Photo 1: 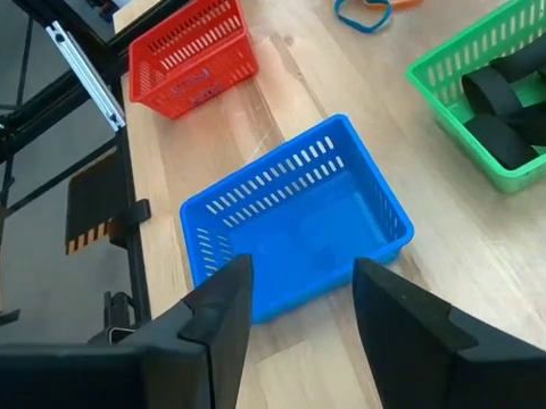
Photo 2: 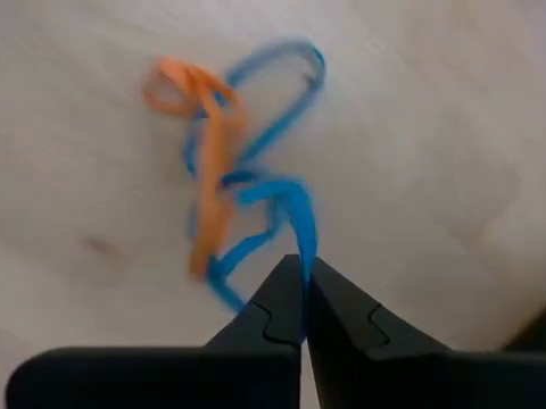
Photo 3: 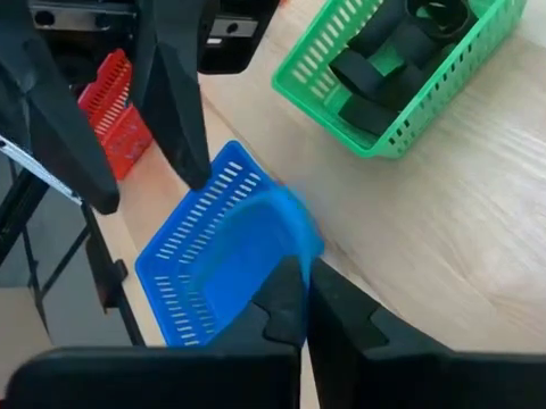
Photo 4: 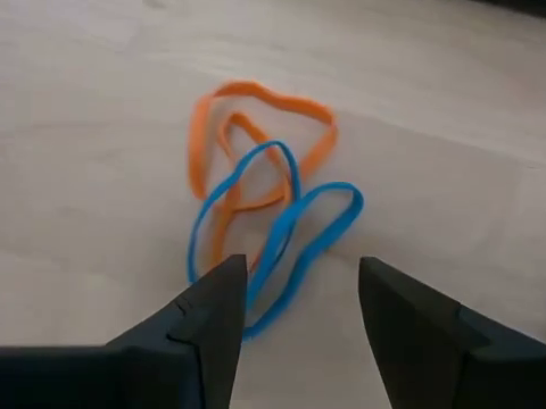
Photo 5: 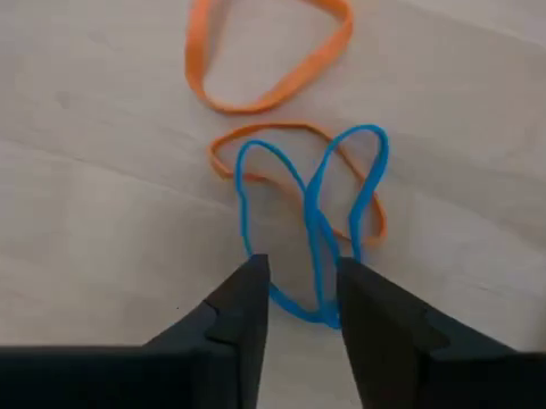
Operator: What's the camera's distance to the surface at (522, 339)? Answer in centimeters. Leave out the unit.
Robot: 15.2
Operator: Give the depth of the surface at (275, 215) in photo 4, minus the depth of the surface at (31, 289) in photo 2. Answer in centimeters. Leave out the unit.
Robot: -3.2
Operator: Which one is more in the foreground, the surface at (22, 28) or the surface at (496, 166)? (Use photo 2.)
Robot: surface at (22, 28)
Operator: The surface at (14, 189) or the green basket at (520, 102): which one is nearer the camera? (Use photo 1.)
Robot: green basket at (520, 102)
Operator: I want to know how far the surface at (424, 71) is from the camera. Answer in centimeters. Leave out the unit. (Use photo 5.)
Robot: 14.1
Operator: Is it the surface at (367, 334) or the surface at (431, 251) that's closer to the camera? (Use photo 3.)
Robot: surface at (367, 334)
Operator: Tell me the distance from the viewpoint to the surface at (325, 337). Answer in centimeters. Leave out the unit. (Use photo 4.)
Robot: 15.5
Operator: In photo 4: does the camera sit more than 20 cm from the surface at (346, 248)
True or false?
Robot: False
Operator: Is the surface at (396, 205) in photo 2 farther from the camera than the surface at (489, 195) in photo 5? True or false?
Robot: True
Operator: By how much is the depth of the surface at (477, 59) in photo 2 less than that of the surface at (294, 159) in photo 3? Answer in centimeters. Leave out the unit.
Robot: 15.9
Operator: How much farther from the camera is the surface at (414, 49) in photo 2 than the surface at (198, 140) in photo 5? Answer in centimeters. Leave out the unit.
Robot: 2.4
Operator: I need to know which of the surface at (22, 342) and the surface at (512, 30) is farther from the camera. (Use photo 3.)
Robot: surface at (22, 342)
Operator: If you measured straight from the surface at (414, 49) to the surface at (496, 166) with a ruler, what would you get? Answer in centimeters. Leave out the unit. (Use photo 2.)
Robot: 7.4
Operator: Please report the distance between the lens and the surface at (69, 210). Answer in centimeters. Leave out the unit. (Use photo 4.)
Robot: 15.5
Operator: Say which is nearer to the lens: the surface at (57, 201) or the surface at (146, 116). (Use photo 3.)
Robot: surface at (146, 116)
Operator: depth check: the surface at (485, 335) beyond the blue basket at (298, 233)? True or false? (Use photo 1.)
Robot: False
